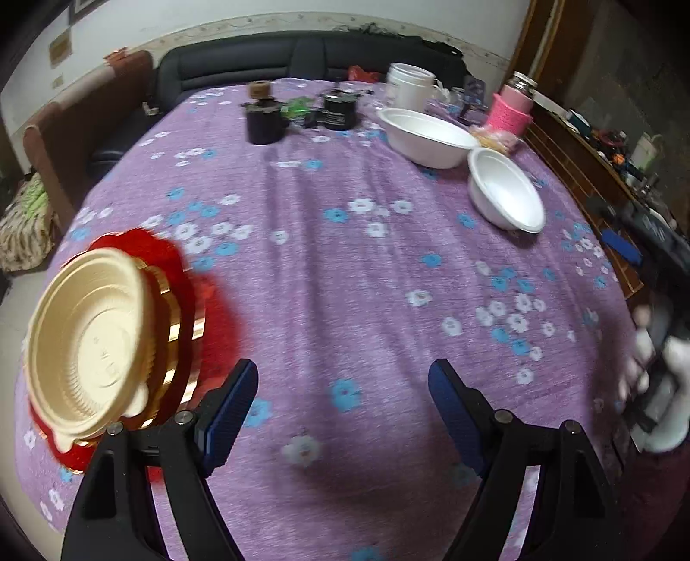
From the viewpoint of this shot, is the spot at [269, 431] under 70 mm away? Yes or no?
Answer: no
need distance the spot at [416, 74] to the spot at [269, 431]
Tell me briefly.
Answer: About 541 mm, straight-line.
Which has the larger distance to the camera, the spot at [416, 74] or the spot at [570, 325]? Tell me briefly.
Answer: The spot at [416, 74].
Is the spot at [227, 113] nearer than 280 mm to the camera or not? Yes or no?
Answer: no
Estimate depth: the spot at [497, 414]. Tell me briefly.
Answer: Approximately 68 mm.
